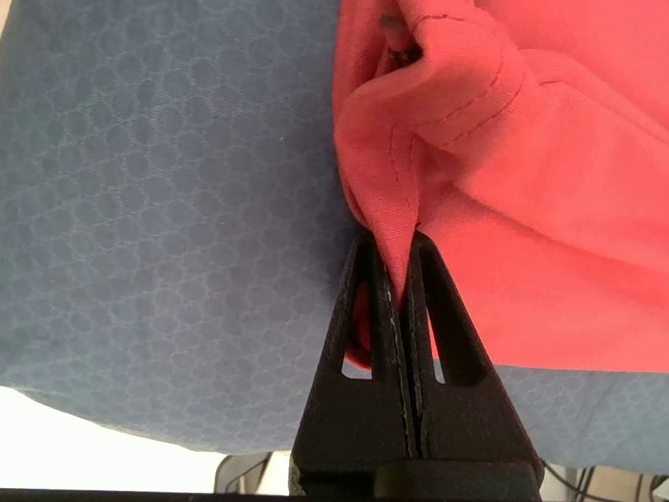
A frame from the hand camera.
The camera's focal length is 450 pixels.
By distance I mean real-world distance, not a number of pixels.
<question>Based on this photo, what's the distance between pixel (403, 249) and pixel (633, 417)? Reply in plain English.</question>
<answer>The distance is about 16.0 cm.</answer>
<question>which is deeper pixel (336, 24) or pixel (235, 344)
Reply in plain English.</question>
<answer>Farther: pixel (235, 344)</answer>
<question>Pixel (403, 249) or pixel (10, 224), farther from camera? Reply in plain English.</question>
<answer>The farther one is pixel (10, 224).</answer>
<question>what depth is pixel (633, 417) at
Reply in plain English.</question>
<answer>Estimated at 19.1 cm.</answer>
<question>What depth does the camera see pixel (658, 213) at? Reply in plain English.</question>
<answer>Depth: 12.8 cm.</answer>
